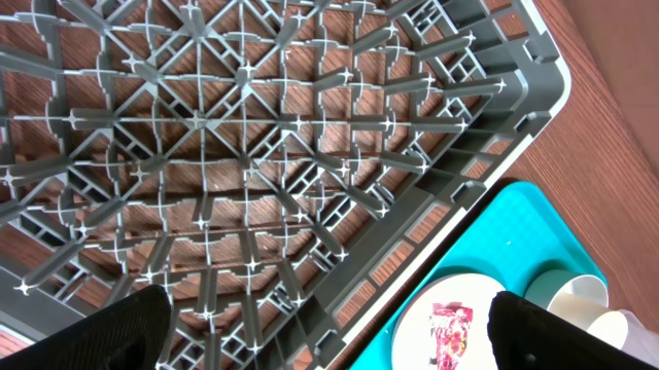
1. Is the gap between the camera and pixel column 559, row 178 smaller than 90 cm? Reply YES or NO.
YES.
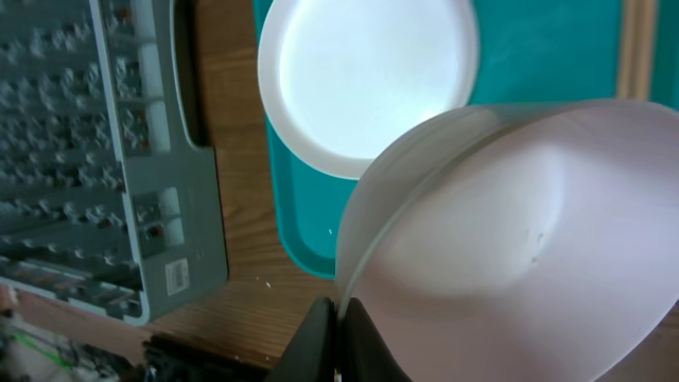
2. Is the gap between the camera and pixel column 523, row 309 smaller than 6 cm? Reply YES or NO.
NO.
